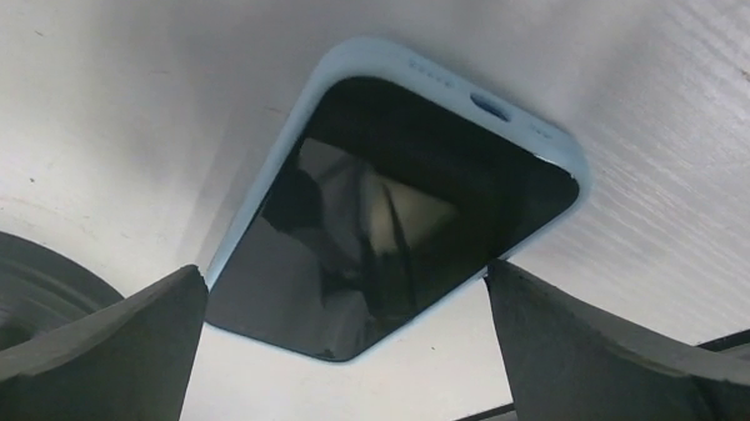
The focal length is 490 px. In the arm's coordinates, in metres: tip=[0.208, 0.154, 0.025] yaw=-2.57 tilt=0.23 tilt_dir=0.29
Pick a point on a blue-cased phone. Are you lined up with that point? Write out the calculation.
Blue-cased phone: pixel (388, 212)
Going straight down, the gripper lands at: (352, 252)
Offset right in the image ≈ 0.010 m
Offset up in the image ≈ 0.020 m
Image right, in the arm's axes = (cos(yaw), sin(yaw)) = (cos(-2.57), sin(-2.57)) = (-0.841, -0.541)
Image up, in the arm's axes = (-sin(yaw), cos(yaw)) = (0.541, -0.841)
Move = offset right × image right + offset up × image up = 0.010 × (-0.841, -0.541) + 0.020 × (0.541, -0.841) = (0.002, -0.022) m
New position = tip + move = (0.208, 0.154) + (0.002, -0.022) = (0.210, 0.132) m
Length of the move = √(0.002² + (-0.022)²) = 0.022 m
Lined up (within 0.02 m)? 0.022 ≥ 0.02, so no
